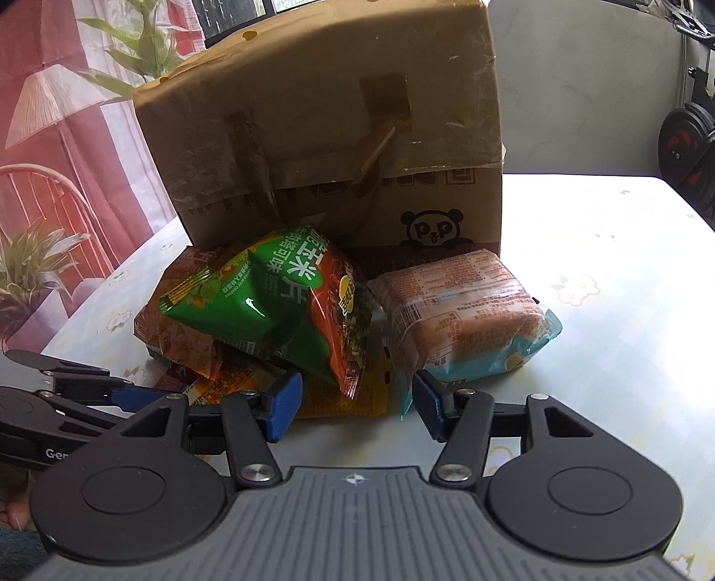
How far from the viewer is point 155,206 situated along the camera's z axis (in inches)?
24.39

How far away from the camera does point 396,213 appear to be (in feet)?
0.80

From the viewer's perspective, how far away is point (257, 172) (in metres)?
0.24

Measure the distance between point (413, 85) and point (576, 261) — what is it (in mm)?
208

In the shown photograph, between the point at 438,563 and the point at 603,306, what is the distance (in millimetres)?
253

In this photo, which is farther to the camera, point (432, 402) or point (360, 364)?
point (360, 364)

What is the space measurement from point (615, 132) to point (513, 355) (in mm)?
1719

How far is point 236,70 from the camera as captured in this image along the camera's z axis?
0.603ft

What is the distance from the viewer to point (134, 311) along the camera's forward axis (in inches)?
14.08

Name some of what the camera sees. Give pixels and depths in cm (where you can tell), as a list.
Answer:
- pink-and-teal wrapped packet (460, 313): 18.3 cm
- yellow packet (340, 395)
- box (340, 133): 20.9 cm
- green bag (269, 299): 18.3 cm
- table (603, 357): 17.7 cm

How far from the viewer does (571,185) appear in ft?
1.21

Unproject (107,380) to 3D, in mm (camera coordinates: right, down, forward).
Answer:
(-162, 55, 168)

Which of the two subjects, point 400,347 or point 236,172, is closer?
point 400,347

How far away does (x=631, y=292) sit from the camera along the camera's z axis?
20.9 centimetres

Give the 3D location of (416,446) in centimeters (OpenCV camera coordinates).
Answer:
(3.4, 8.5, 17.2)

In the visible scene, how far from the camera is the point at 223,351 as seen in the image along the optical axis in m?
0.21
